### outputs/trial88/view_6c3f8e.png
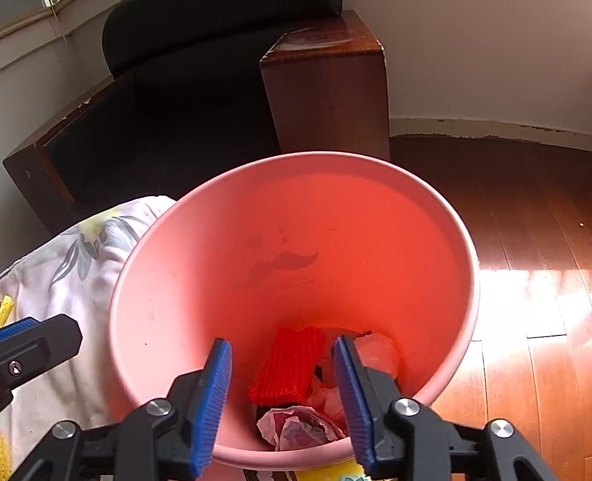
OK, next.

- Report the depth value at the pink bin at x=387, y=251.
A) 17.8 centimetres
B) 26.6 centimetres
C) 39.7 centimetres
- B
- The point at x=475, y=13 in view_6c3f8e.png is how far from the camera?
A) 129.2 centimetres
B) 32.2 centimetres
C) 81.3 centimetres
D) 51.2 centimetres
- C
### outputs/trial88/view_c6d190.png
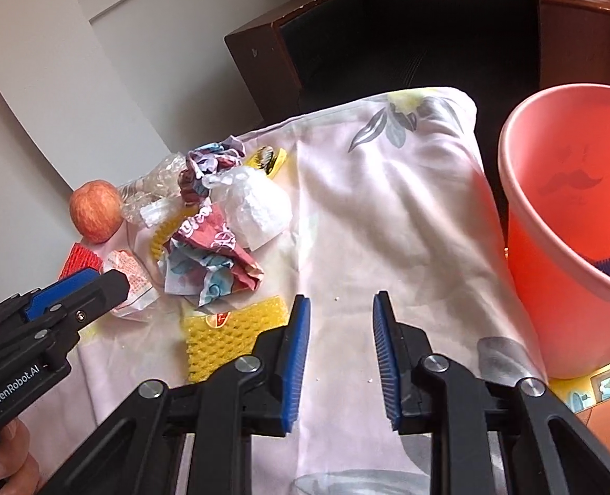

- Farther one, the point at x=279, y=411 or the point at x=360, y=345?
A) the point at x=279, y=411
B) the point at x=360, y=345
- B
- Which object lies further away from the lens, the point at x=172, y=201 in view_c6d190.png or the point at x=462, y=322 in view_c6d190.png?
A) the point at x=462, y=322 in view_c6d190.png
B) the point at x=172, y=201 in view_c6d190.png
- B
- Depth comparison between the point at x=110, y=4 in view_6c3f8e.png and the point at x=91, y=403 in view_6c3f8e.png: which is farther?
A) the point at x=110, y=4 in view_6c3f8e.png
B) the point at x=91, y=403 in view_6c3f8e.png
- A
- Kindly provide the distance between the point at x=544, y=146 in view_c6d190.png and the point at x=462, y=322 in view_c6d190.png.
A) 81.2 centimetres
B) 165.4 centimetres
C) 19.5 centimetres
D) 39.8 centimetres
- C
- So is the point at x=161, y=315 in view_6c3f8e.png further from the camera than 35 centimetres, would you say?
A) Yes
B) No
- B
